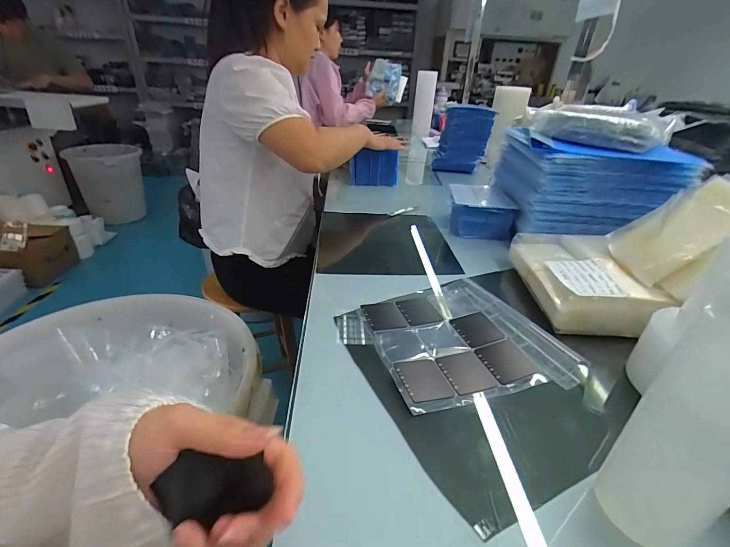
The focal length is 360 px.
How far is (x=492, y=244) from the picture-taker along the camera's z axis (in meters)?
0.70

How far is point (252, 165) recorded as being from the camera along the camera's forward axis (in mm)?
810

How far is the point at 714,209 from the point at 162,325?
949mm

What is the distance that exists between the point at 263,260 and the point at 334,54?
1367 millimetres

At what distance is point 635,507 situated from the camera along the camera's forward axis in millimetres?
258

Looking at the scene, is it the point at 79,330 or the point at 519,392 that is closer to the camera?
the point at 519,392

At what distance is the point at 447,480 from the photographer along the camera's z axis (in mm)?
298

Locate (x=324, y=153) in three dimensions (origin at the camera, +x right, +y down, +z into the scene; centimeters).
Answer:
(-8.7, -25.6, 77.1)

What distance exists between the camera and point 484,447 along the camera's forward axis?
31.6cm

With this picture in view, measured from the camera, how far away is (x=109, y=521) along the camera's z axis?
204 mm

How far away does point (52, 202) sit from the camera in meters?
2.11

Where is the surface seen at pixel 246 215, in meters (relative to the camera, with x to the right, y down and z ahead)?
(-0.285, -0.139, 0.870)

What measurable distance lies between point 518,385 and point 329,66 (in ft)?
5.29

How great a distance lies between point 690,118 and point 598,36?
14.25 inches

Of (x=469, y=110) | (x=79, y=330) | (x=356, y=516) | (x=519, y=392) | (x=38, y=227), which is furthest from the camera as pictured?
(x=38, y=227)

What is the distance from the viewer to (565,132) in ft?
2.04

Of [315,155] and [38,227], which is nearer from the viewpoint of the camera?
[315,155]

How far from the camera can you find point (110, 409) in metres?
0.22

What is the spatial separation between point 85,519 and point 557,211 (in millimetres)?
685

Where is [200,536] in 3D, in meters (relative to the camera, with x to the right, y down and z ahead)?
(-0.094, 0.151, 0.207)

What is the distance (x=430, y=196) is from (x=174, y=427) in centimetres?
95.8

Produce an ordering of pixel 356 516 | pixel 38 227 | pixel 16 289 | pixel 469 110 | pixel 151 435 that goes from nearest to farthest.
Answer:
1. pixel 151 435
2. pixel 356 516
3. pixel 469 110
4. pixel 16 289
5. pixel 38 227

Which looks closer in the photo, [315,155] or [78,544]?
[78,544]
